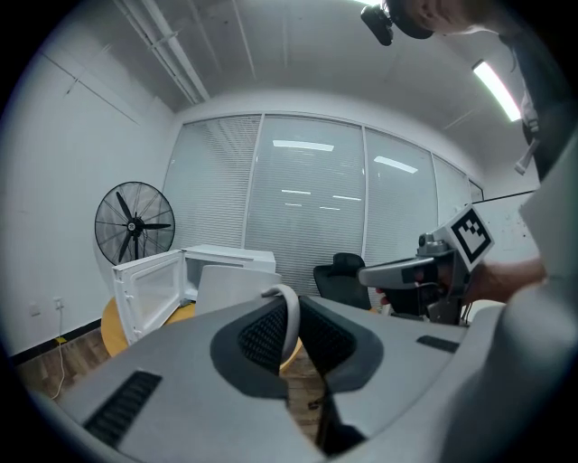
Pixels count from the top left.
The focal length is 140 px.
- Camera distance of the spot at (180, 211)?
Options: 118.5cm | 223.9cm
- 118.5cm
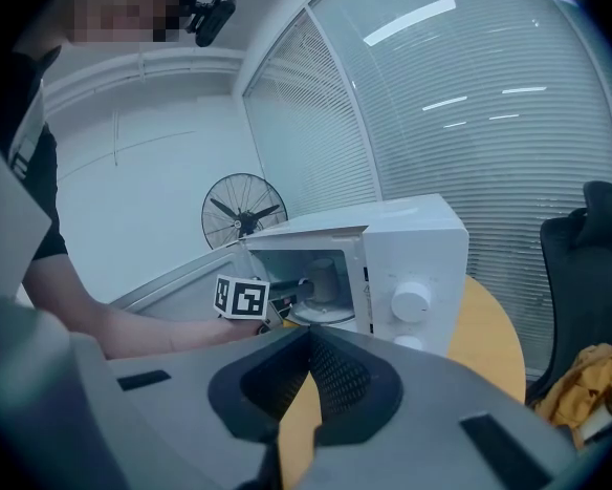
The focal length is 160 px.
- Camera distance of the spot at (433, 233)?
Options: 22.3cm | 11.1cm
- 11.1cm
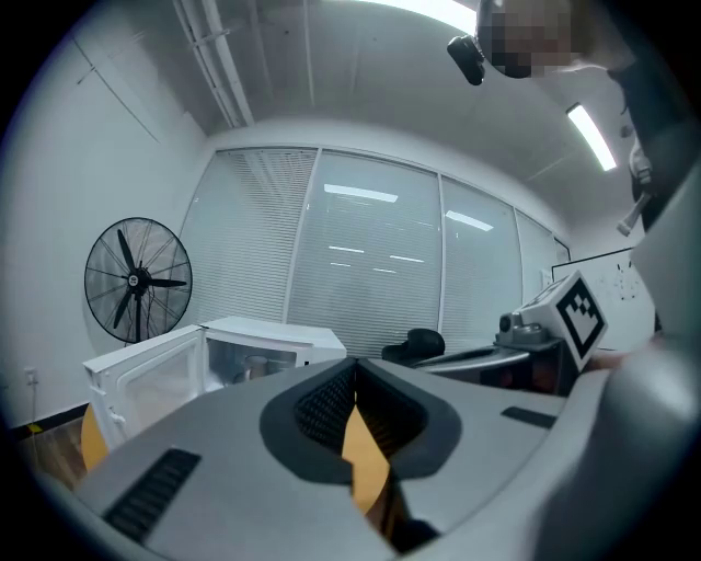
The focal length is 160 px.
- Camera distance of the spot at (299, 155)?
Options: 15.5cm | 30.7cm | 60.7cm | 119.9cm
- 119.9cm
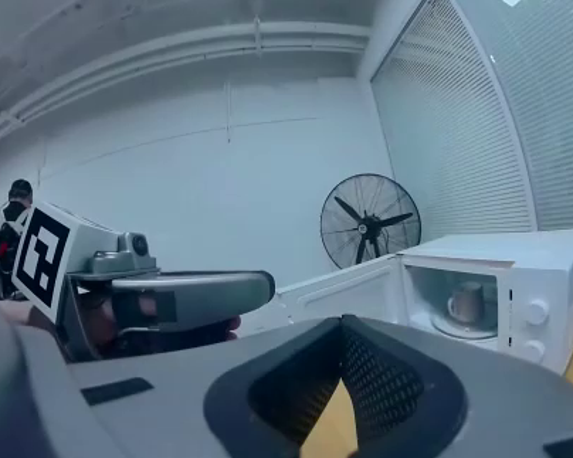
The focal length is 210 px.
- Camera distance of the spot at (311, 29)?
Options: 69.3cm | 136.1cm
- 136.1cm
